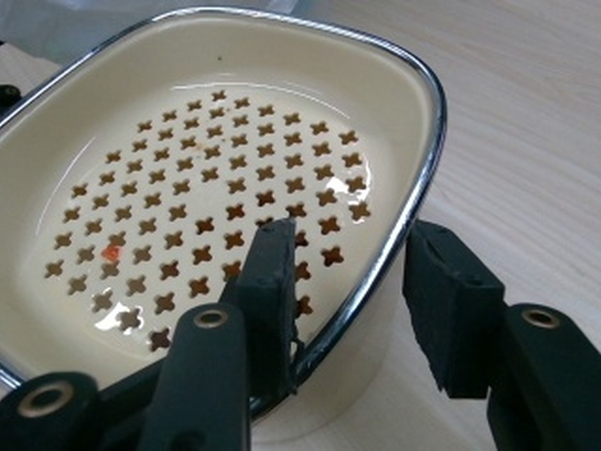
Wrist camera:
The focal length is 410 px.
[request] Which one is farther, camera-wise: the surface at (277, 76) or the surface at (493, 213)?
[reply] The surface at (493, 213), I'd say.
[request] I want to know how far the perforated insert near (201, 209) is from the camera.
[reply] Close to 0.152 m.
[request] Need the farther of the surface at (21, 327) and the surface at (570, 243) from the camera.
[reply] That would be the surface at (570, 243).
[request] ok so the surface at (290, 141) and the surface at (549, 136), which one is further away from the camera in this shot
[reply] The surface at (549, 136) is the farther one.
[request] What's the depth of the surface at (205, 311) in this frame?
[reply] Approximately 0.071 m.
